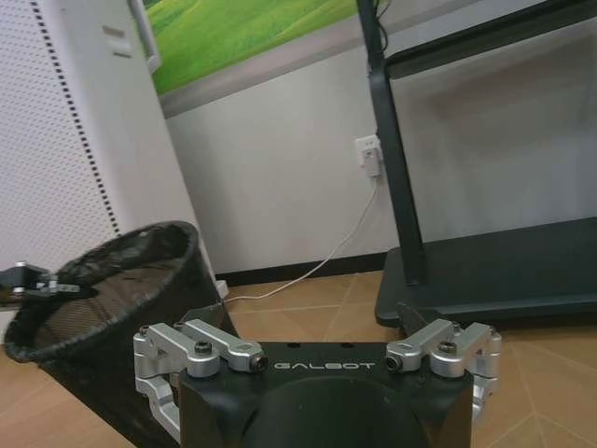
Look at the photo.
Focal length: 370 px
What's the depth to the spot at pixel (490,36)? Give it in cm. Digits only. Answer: 72.4
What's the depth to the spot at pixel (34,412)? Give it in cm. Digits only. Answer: 89.6
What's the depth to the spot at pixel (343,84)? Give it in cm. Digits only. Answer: 108.4
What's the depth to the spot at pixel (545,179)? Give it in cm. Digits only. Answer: 97.0
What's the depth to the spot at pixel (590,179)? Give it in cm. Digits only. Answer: 93.5
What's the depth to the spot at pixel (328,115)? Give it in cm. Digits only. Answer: 112.4
